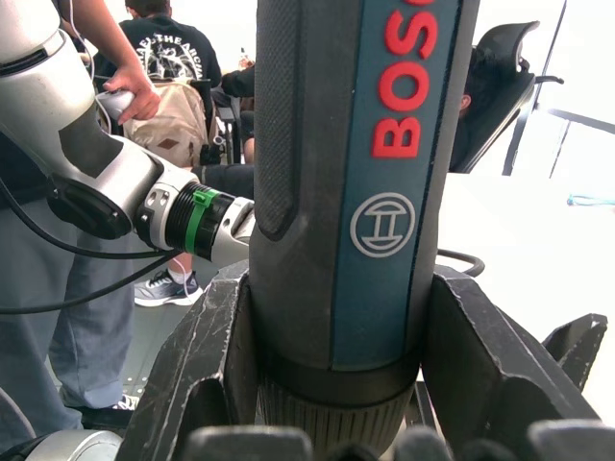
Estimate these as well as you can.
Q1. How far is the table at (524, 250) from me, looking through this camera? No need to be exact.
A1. 44 centimetres or so.

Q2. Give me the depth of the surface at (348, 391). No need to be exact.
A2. Its depth is about 7 centimetres.

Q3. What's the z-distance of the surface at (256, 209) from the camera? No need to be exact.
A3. 7 centimetres or so.

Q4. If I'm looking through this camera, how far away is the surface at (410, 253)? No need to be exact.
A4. The depth is 7 centimetres.

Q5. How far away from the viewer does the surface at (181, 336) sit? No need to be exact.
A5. The camera is 6 centimetres from the surface at (181, 336).

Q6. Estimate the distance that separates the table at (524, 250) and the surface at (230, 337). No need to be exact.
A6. Close to 46 centimetres.

